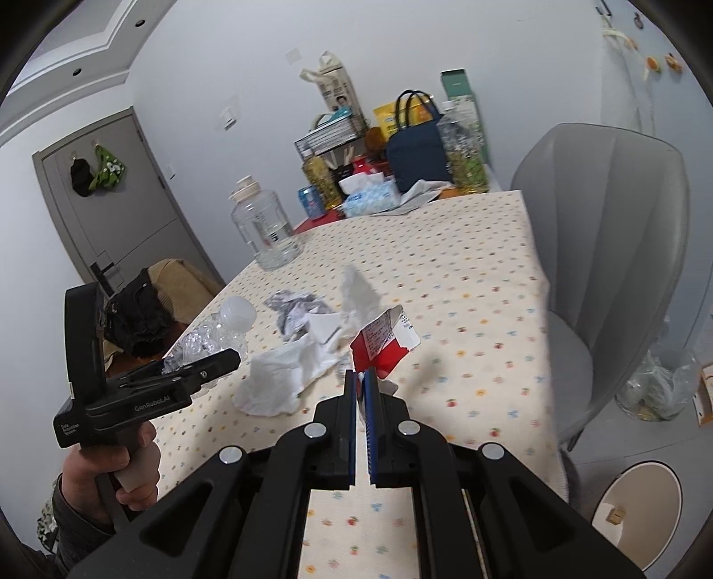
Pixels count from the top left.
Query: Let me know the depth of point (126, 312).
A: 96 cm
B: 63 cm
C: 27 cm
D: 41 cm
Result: B
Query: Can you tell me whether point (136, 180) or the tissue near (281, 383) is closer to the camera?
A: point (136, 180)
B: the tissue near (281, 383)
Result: B
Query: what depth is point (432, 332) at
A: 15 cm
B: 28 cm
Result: B
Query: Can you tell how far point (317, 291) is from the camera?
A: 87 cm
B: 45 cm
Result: B
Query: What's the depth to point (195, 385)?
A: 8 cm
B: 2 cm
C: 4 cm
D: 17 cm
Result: D
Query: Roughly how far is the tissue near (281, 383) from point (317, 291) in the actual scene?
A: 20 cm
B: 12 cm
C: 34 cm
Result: A
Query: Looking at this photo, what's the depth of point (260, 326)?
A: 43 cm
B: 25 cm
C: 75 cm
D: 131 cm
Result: A
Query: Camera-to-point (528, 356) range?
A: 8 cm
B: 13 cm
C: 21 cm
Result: C
